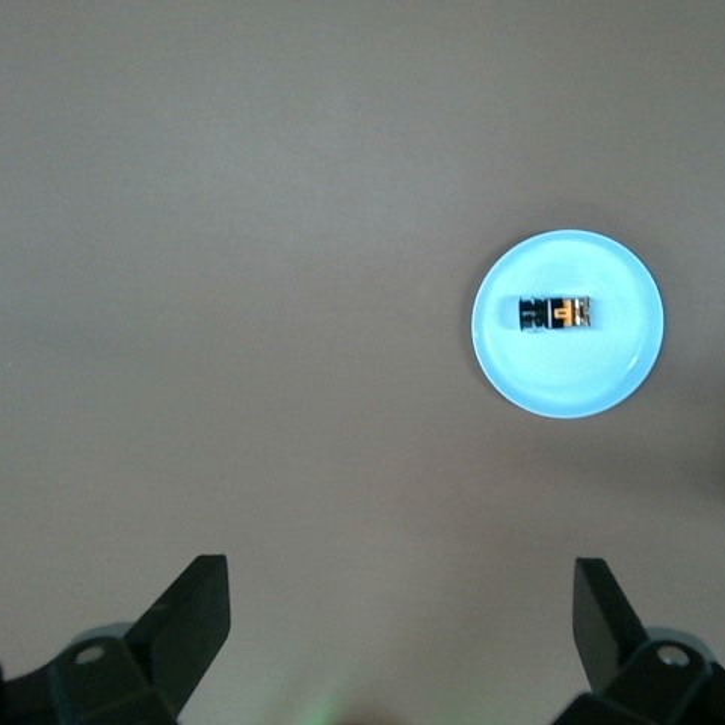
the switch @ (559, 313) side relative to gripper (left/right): right
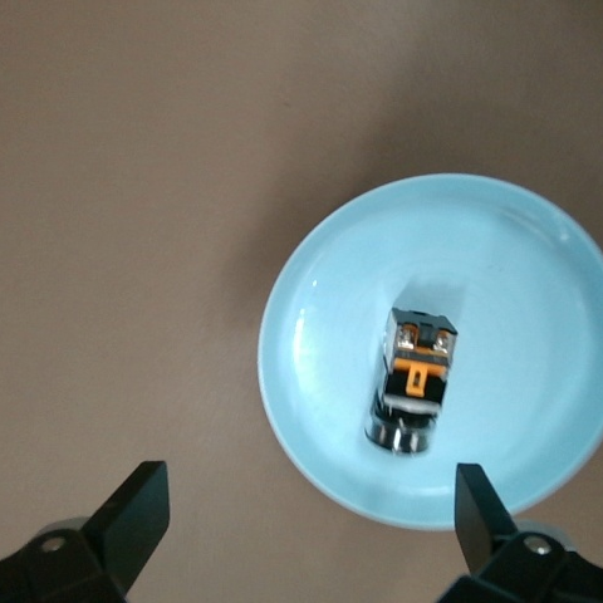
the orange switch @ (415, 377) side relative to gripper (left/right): right
